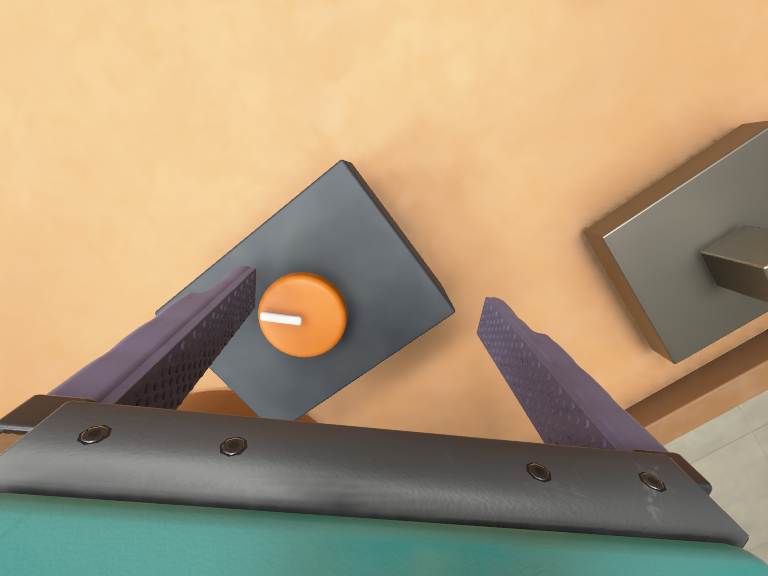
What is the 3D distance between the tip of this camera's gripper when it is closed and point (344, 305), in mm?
29

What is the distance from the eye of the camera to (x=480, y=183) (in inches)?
11.87

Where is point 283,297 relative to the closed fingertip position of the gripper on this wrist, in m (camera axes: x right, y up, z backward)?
(-0.055, 0.002, -0.016)

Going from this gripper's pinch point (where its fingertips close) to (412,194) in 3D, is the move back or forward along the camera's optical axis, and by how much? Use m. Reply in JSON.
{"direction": "forward", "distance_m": 0.096}

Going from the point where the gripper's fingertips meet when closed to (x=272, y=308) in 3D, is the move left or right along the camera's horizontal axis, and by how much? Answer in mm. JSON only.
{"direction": "left", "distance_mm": 62}

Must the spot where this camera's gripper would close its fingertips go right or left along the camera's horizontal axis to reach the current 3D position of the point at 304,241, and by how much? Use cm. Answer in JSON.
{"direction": "left", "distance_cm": 4.2}

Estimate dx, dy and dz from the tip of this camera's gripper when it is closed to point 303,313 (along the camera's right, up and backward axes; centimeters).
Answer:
(-4.3, -0.8, -1.9)

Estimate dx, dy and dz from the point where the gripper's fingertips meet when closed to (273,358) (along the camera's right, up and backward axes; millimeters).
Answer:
(-68, -40, -41)

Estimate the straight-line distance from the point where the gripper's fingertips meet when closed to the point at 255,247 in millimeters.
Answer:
82

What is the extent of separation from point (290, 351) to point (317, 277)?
0.171 feet

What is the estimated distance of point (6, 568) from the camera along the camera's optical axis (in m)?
0.043

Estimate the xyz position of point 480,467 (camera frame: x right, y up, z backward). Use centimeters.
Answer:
(1.9, -3.5, -7.0)

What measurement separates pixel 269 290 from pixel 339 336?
0.171 feet

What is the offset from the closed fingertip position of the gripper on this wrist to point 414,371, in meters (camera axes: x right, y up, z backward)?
(0.037, -0.073, -0.146)

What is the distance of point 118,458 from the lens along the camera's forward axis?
0.061 metres

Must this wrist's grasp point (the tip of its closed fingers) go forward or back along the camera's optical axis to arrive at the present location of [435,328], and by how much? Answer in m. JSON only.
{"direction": "forward", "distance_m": 0.133}

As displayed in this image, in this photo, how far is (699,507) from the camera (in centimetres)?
6.9

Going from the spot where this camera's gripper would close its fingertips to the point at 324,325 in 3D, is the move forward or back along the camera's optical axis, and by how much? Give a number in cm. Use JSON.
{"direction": "forward", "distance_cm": 2.2}

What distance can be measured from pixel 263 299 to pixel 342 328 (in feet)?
0.171

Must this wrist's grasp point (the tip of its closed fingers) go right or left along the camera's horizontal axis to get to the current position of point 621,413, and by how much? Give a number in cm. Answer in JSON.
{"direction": "right", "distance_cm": 8.2}
